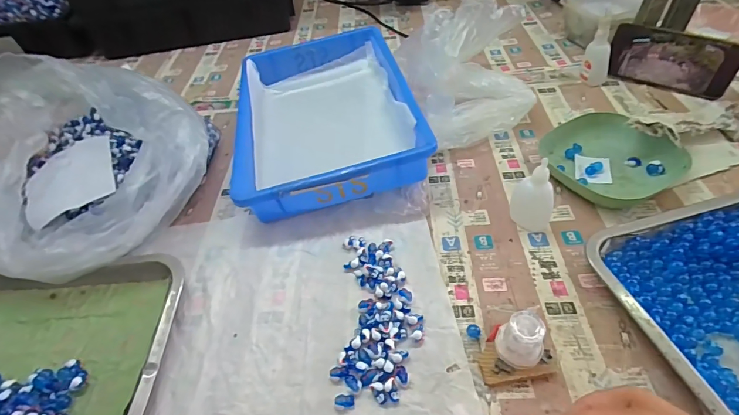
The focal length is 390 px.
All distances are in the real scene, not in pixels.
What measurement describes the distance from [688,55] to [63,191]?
87.9 cm

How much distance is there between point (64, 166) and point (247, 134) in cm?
24.6

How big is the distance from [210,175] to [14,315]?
26.8cm

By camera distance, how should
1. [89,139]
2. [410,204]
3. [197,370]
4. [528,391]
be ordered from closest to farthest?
[528,391], [197,370], [410,204], [89,139]

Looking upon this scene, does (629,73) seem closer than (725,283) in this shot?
No

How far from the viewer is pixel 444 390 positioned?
33.5 centimetres

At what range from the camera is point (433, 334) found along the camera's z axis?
36.8 cm

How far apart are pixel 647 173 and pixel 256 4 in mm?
762

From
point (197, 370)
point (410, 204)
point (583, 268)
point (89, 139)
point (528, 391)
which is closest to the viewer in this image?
point (528, 391)

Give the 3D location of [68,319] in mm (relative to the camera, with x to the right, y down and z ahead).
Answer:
(-325, 122, 419)

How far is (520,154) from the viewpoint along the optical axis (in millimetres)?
527

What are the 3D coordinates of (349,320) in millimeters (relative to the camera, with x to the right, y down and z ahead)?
(-20, 113, 385)

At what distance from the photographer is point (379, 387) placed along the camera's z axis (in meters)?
0.335

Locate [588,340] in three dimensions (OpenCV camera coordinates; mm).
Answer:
(199, 121, 352)

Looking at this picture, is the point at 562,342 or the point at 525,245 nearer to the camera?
the point at 562,342

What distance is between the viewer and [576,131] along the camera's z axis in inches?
20.63

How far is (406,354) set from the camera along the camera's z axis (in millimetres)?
353

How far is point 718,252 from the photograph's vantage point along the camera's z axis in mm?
379

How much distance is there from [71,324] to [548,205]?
0.528 metres

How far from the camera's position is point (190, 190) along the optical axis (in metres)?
0.474

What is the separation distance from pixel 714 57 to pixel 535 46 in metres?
0.263

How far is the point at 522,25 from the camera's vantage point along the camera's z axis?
0.781 m

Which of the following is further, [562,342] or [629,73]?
[629,73]
